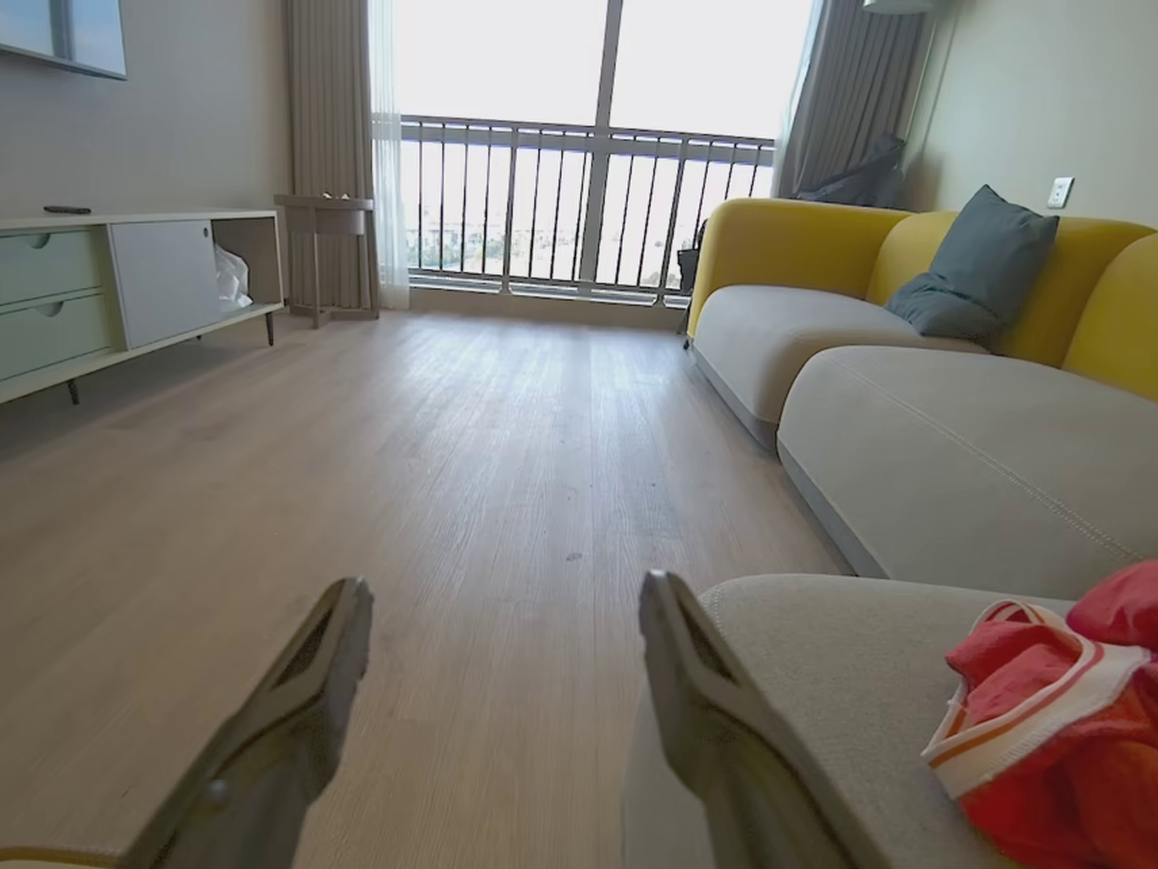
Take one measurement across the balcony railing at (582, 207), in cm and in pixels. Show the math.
Physical size ≈ 82.9 cm
Opposite edges: (577, 293), (588, 127)
Apparent size = √((588 − 577)² + (293 − 127)²) = 166 px
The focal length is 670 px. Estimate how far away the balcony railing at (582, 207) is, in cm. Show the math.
Distance = focal length × physical size / apparent size = 670 × 82.9 / 166 = 334.6 cm
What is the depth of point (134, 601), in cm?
102.2
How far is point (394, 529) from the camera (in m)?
1.28
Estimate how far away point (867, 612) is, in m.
0.45
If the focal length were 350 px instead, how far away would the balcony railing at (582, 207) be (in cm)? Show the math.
Distance = focal length × physical size / apparent size = 350 × 82.9 / 166 = 174.8 cm
